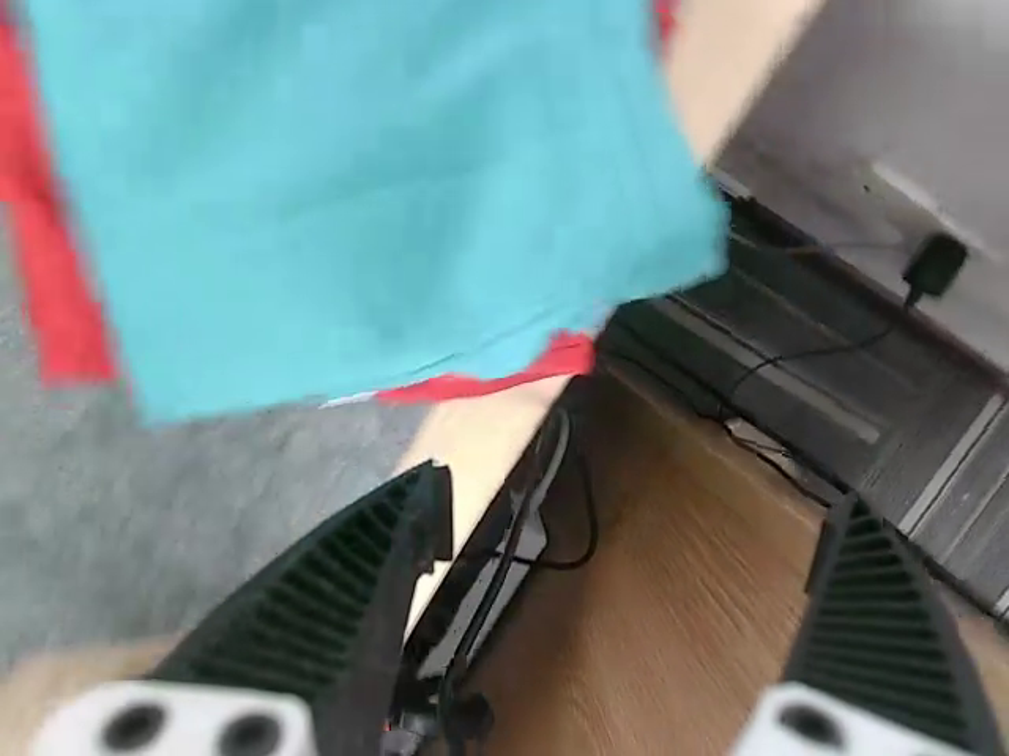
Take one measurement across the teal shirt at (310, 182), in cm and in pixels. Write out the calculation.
Real span ~ 18.9 cm
Edges: (75, 213), (682, 135)
Apparent span = sqrt((682 - 75)**2 + (213 - 135)**2) = 612 px
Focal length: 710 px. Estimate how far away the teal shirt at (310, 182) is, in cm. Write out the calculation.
Depth = focal length * real span / apparent span = 710 * 18.9 / 612 = 21.9 cm
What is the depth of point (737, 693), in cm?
41.7
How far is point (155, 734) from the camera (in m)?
0.072
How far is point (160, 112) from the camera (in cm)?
21.0
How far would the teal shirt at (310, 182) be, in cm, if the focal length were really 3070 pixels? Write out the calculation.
Depth = focal length * real span / apparent span = 3070 * 18.9 / 612 = 94.8 cm
